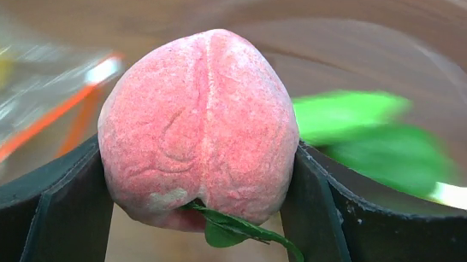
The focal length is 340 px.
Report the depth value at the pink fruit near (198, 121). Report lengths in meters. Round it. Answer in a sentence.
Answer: From the lens, the pink fruit near (198, 121) is about 0.10 meters away.
